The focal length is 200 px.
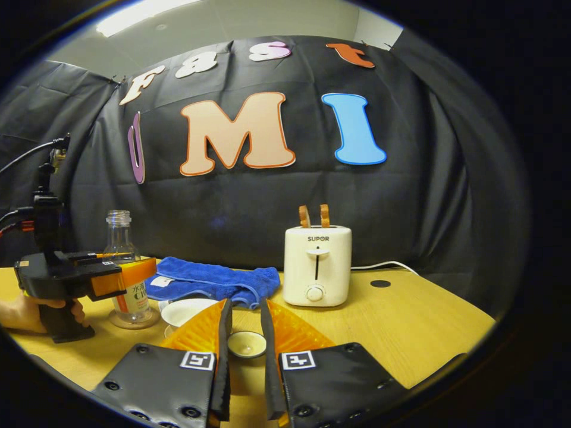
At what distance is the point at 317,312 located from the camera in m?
0.301

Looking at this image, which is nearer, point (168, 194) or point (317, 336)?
point (317, 336)

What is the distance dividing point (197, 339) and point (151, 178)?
71.8cm

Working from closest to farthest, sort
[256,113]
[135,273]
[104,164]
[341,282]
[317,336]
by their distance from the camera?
[317,336] → [135,273] → [341,282] → [256,113] → [104,164]

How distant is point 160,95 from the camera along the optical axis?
0.566 meters

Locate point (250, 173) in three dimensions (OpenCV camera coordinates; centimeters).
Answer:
(-10.1, -13.7, 53.9)

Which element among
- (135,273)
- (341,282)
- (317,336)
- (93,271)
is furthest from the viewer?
(341,282)

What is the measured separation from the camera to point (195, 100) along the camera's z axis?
1.786 feet

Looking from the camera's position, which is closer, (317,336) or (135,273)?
(317,336)

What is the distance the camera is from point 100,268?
121mm

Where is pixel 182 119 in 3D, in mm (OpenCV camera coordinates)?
(-357, -407, 544)

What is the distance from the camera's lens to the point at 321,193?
0.529 meters

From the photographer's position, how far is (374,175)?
1.646 feet

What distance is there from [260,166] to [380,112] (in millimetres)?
464

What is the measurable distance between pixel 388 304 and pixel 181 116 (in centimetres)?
88.5

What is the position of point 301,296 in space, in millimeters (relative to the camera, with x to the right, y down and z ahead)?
(35, 169, 317)

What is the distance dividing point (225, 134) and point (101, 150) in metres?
0.828

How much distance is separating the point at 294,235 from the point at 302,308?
164mm

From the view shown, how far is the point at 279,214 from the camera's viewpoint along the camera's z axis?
54.4cm

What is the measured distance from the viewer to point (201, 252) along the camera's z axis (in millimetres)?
588

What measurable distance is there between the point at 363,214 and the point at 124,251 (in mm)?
553

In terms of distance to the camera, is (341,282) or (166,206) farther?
(166,206)

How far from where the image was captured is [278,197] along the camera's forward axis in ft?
1.771
